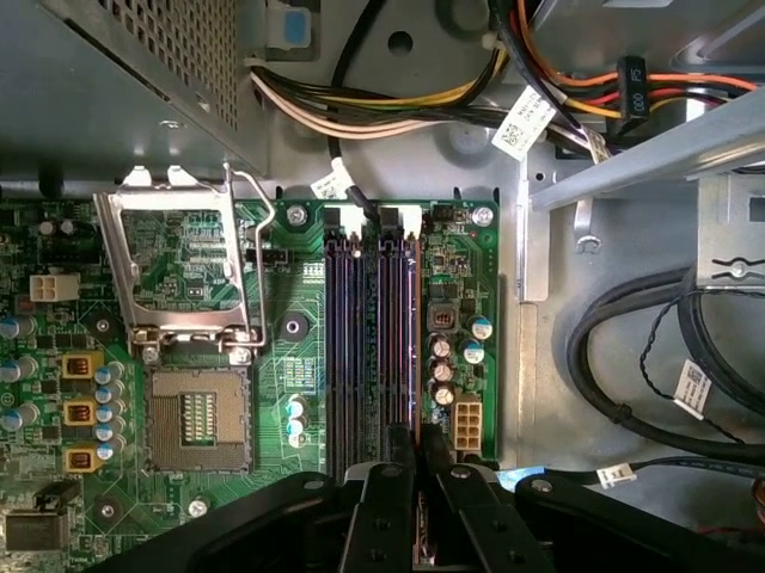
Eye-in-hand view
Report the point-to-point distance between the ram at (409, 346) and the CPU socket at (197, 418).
Roughly 8.9 cm
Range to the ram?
Roughly 17.2 cm
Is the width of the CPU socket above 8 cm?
No
